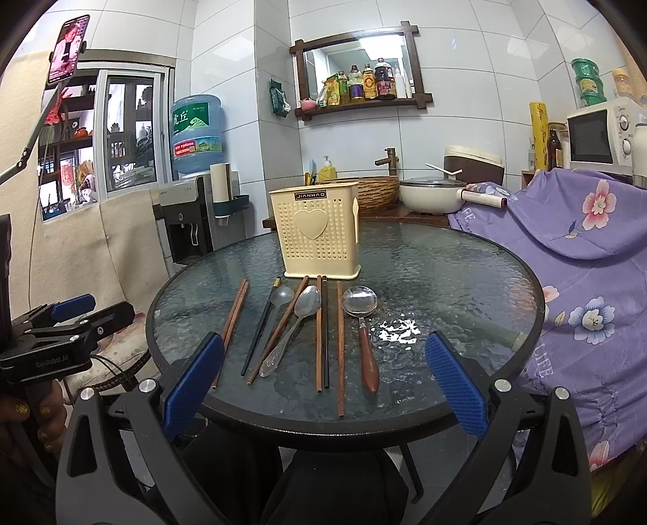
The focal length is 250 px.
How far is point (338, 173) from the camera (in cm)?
136.8
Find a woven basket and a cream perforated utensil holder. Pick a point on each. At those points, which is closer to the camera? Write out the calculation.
Woven basket: pixel (378, 194), depth ≈ 96.4 cm
Cream perforated utensil holder: pixel (315, 217), depth ≈ 39.2 cm
Comparison: 39.2 < 96.4
Answer: cream perforated utensil holder
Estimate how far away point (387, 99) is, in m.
1.030
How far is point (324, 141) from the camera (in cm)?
133.2
